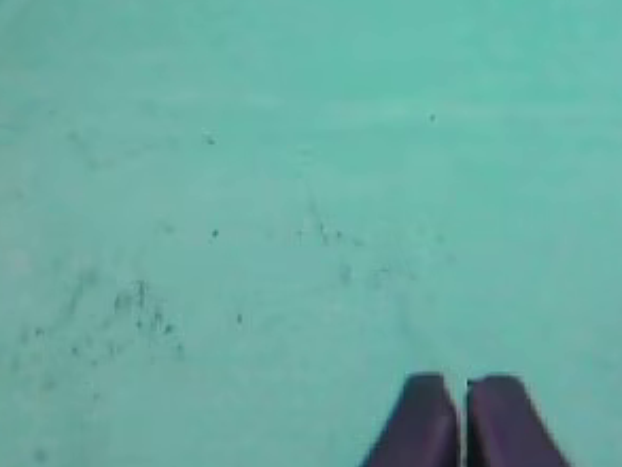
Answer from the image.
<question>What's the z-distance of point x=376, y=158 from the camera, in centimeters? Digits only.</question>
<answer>37.5</answer>
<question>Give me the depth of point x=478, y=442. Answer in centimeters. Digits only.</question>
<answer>9.8</answer>
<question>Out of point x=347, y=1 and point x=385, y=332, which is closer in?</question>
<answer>point x=385, y=332</answer>
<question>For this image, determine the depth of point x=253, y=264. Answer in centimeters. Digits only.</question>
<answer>34.6</answer>
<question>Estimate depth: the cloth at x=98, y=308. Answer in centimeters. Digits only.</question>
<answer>34.6</answer>
